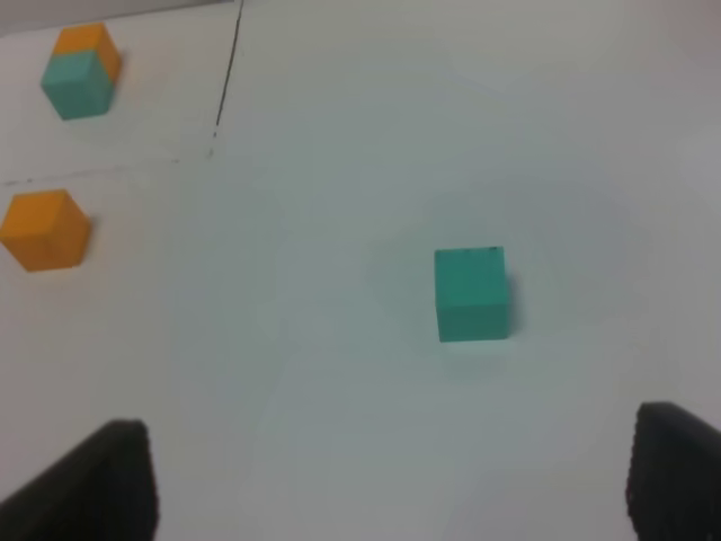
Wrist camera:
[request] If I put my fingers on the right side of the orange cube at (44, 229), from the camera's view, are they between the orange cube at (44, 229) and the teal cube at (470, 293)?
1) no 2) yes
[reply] 2
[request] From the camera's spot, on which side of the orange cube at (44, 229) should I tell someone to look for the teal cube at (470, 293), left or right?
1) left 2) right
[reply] 2
